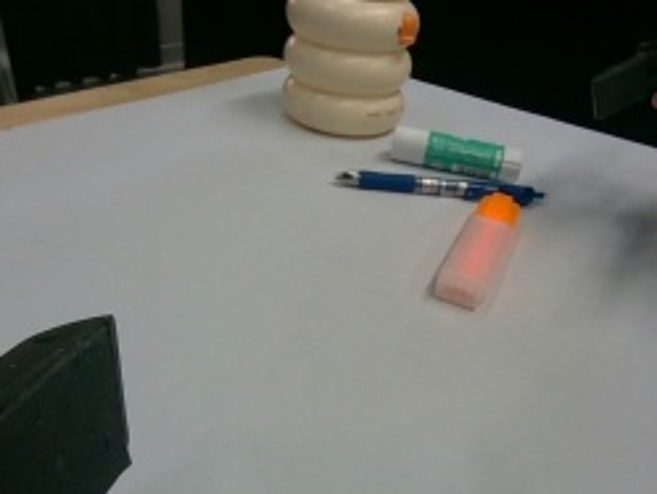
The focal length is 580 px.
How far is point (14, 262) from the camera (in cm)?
27.2
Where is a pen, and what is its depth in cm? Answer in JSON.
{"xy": [407, 183], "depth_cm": 39.1}
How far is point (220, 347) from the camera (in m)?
0.243
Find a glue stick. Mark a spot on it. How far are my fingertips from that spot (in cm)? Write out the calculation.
Where the fingertips would meet: at (399, 355), depth ≈ 11.4 cm
Glue stick: at (473, 265), depth ≈ 30.0 cm
Ahead = object depth − fingertip depth = 30.0 − 11.4 = 18.6 cm
Right of the fingertips ≈ 5.4 cm
Down from the fingertips ≈ -3.5 cm
Total distance = √(ahead² + right² + down²) = √(18.6² + 5.4² + (-3.5)²) = 19.7 cm
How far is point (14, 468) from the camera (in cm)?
6.3
